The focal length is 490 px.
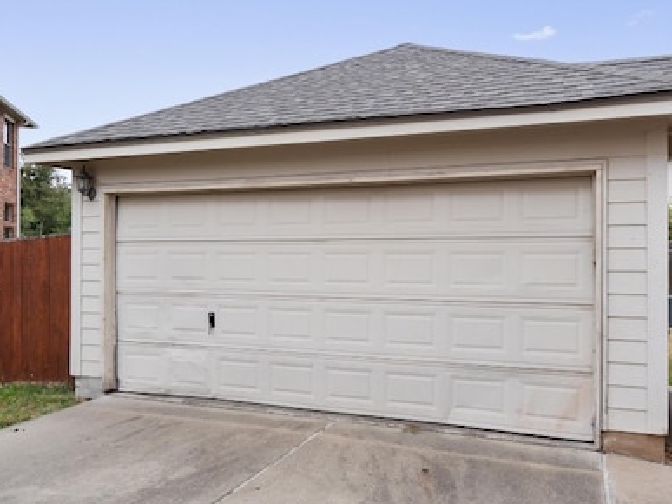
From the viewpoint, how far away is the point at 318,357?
4786mm

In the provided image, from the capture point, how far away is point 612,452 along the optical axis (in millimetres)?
3529

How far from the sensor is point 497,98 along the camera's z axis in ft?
12.6

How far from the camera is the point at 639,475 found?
10.4 feet

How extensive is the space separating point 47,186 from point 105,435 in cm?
2799

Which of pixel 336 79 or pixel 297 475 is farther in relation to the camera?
pixel 336 79

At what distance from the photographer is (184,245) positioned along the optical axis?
18.0 feet

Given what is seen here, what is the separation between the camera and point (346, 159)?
15.1 ft

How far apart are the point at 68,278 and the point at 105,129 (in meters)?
1.74

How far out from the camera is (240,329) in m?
5.17

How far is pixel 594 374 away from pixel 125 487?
3456 mm

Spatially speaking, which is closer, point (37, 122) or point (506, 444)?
point (506, 444)

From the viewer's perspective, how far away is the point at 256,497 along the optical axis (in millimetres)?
3180

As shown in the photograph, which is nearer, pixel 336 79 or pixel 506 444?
pixel 506 444

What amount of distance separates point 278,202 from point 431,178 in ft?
5.27

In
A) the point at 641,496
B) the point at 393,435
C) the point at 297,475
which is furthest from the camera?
the point at 393,435

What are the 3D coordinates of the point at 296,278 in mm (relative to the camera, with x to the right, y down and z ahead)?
(-358, 263, 4908)

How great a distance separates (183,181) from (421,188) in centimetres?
253

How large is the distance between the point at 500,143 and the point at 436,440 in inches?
100.0

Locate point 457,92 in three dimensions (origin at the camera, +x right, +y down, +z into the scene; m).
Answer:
(1.08, -1.39, 4.19)

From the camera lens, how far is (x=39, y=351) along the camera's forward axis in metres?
6.30

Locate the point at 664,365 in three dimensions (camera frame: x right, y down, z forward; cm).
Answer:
(249, 86, 338)

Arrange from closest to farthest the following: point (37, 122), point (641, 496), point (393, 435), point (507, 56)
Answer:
point (641, 496), point (393, 435), point (507, 56), point (37, 122)
